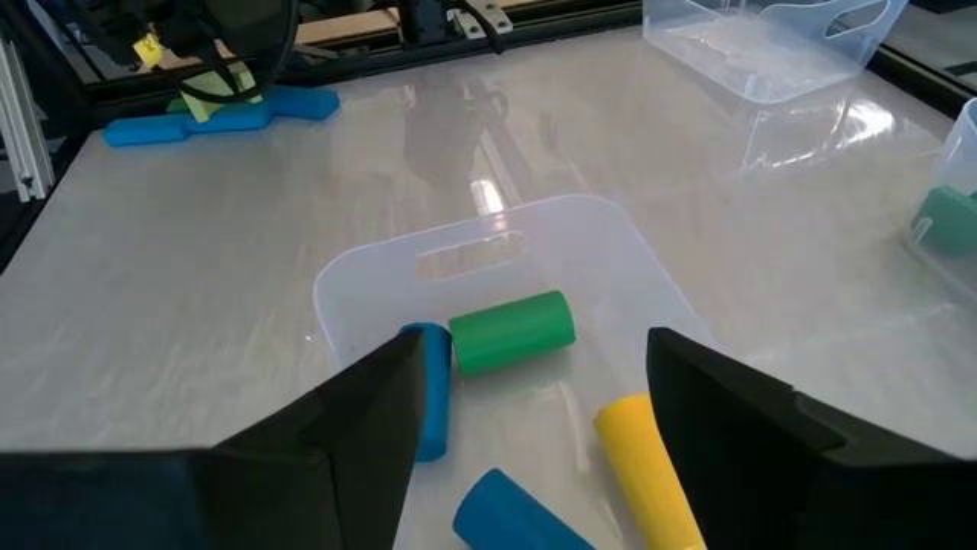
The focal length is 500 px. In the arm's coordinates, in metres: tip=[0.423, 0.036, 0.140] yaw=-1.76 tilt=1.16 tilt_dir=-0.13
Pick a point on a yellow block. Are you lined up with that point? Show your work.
Yellow block: at (626, 425)
Where the gripper would land if it went straight down: (551, 526)
Error right in the image ≈ 0.034 m
Error up in the image ≈ 0.039 m
Image right, in the arm's axes = (cos(yaw), sin(yaw)) = (cos(-1.76), sin(-1.76)) = (-0.188, -0.982)
Image up, in the arm's axes = (-sin(yaw), cos(yaw)) = (0.982, -0.188)
Move = error right * image right + error up * image up = 0.034 * (-0.188, -0.982) + 0.039 * (0.982, -0.188) = (0.032, -0.041) m
Target = tip + move = (0.423, 0.036) + (0.032, -0.041) = (0.455, -0.005) m
Distance to move = sqrt(0.032^2 + (-0.041)^2) = 0.052 m
Lined up (within 0.02 m)? 0.052 >= 0.02, so no
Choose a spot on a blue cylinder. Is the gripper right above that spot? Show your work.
Blue cylinder: at (432, 445)
Where the gripper would land if it went straight down: (551, 526)
Error right in the image ≈ -0.049 m
Error up in the image ≈ 0.036 m
Image right, in the arm's axes = (cos(yaw), sin(yaw)) = (cos(-1.76), sin(-1.76)) = (-0.188, -0.982)
Image up, in the arm's axes = (-sin(yaw), cos(yaw)) = (0.982, -0.188)
Move = error right * image right + error up * image up = -0.049 * (-0.188, -0.982) + 0.036 * (0.982, -0.188) = (0.045, 0.041) m
Target = tip + move = (0.423, 0.036) + (0.045, 0.041) = (0.468, 0.077) m
Distance to move = sqrt(0.045^2 + 0.041^2) = 0.061 m
Lined up (within 0.02 m)? 0.061 >= 0.02, so no
